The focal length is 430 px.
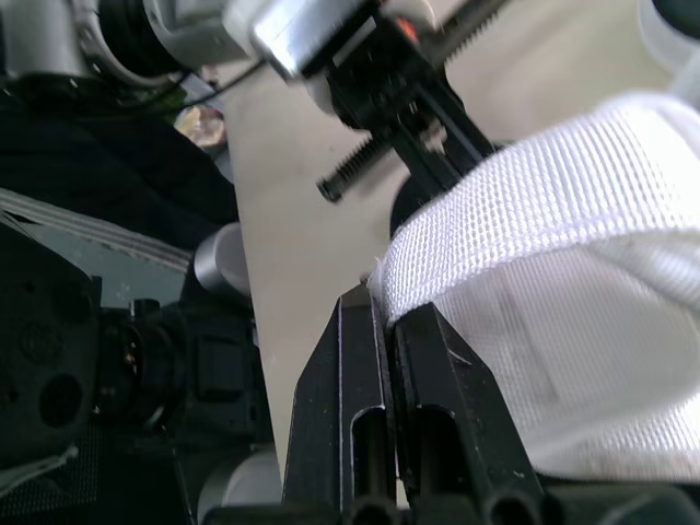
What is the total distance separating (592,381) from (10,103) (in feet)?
1.078

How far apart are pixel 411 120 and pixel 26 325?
0.733 ft

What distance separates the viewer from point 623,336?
105 millimetres

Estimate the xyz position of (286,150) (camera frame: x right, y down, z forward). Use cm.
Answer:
(-4.5, -7.6, 28.5)

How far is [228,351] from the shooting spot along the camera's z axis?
37.0cm

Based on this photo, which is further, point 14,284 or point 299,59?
point 14,284

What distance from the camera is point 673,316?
0.332ft

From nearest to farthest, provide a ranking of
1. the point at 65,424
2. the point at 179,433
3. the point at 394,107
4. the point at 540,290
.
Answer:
the point at 540,290
the point at 394,107
the point at 65,424
the point at 179,433

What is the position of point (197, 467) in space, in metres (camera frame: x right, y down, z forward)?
(-0.123, 0.161, 0.334)

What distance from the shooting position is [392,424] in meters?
0.064

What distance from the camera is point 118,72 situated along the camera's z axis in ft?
0.799

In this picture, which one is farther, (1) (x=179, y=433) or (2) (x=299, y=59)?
(1) (x=179, y=433)

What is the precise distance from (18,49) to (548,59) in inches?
11.28

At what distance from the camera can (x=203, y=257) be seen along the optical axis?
41.5 cm

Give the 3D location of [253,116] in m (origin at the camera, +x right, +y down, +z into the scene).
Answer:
(-0.073, -0.107, 0.311)

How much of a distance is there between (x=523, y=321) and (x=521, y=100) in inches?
6.46

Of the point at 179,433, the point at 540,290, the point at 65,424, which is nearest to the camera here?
the point at 540,290

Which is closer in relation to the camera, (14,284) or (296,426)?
(296,426)

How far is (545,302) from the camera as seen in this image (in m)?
0.112

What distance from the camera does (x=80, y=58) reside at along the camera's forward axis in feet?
0.768

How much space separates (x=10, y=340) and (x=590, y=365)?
0.256 meters

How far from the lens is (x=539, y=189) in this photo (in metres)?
0.068

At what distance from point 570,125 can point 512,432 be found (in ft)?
0.170
